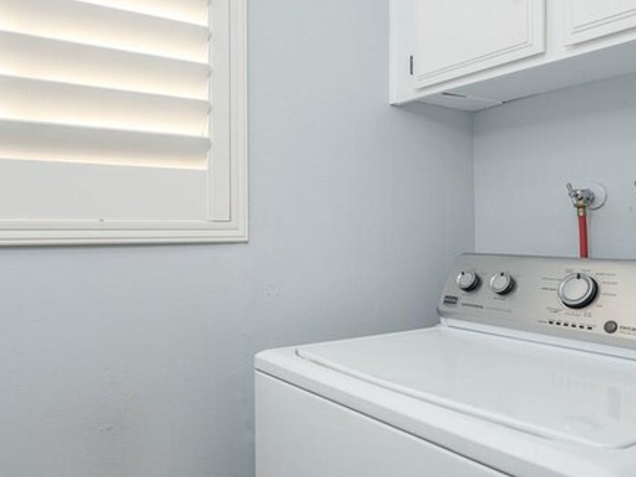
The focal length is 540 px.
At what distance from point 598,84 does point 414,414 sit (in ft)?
3.51

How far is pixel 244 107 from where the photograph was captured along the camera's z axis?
1191mm

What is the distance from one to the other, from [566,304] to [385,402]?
20.2 inches

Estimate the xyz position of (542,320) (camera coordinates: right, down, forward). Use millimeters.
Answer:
(429, 158, 1087)

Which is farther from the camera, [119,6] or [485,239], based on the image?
[485,239]

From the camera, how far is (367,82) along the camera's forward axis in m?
1.42

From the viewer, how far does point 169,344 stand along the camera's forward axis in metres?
1.10

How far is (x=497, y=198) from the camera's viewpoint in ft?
5.31

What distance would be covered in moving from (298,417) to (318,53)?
34.2 inches

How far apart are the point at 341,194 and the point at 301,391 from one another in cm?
62

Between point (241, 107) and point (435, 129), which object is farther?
point (435, 129)

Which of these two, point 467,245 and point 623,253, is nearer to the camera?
point 623,253

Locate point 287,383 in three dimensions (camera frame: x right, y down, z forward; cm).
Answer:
(-5, 25, 91)

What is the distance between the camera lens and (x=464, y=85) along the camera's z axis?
52.3 inches

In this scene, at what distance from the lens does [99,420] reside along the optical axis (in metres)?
1.02

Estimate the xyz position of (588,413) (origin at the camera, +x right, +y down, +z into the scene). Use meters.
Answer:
(0.33, 0.22, 0.70)

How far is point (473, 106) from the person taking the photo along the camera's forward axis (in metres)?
1.58

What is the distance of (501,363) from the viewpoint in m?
0.96

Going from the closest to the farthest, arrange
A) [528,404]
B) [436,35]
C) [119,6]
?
[528,404]
[119,6]
[436,35]

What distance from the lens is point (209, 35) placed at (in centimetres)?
114

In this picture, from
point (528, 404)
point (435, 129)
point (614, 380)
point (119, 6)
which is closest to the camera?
point (528, 404)

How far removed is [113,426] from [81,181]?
1.61 ft

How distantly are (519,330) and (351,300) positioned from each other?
0.41 metres
